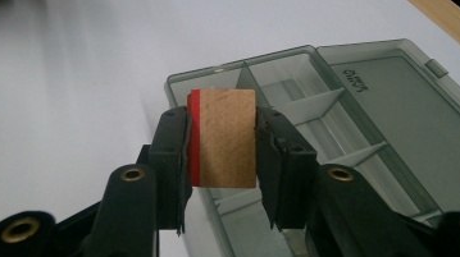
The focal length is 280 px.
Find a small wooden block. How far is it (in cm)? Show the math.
Position in the image: (221, 108)
Opposite edges: (221, 90), (221, 187)
Apparent size = 187 - 90 = 97 px
Real size: about 3.2 cm
Depth = focal length * real size / apparent size = 280 * 3.2 / 97 = 9.2 cm
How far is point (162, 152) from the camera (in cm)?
7.2
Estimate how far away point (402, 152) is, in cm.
22.5
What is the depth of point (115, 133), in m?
0.23
